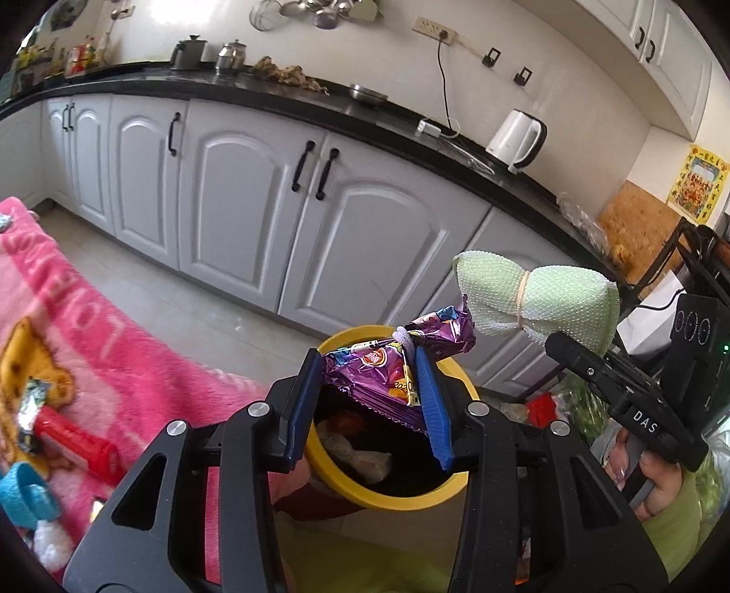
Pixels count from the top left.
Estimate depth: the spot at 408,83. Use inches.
33.4 inches

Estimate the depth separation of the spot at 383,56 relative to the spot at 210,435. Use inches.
28.4 inches

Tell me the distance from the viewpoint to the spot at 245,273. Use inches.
31.8 inches

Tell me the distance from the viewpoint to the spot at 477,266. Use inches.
7.7 inches

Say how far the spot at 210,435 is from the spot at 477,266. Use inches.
7.5 inches

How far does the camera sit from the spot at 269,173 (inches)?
23.5 inches

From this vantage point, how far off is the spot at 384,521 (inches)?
20.9 inches

